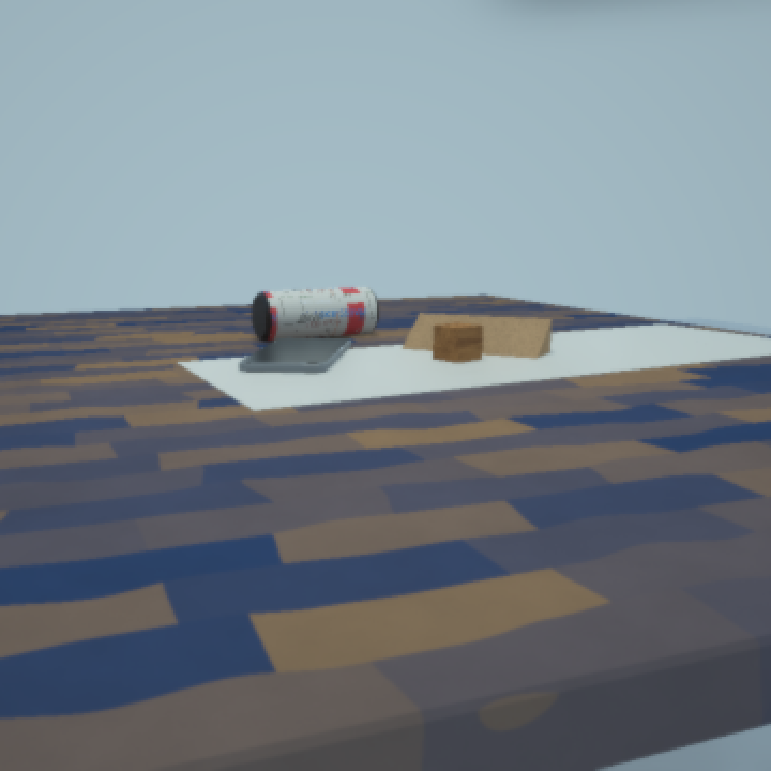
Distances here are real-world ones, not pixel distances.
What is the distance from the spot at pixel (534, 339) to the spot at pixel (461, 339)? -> Roughly 3.3 in.
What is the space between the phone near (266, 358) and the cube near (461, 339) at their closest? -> Roughly 3.3 in.
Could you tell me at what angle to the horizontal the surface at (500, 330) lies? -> Roughly 36°.
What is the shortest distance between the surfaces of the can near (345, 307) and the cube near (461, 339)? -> Roughly 6.3 in.
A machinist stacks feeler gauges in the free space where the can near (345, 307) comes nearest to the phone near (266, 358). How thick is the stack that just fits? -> Roughly 0.8 in.
